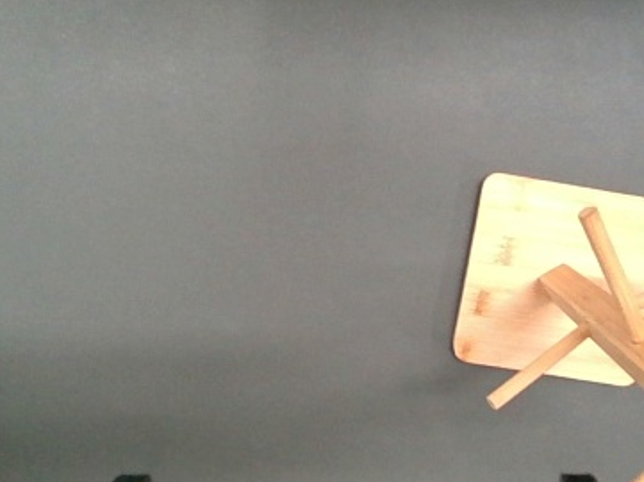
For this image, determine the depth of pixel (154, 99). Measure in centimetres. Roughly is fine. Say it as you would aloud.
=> Fifty-eight centimetres
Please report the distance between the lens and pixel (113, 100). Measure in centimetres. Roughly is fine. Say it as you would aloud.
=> Fifty-nine centimetres
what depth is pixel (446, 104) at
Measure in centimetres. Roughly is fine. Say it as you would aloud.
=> Fifty-six centimetres
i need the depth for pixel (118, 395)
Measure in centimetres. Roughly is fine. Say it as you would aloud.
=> Sixty-two centimetres
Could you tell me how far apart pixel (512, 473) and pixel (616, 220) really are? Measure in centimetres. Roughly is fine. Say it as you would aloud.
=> Twenty-four centimetres
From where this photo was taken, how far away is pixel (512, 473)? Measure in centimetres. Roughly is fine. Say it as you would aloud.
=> Fifty-nine centimetres
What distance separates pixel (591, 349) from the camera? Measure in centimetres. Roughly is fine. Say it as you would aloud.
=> Fifty-seven centimetres
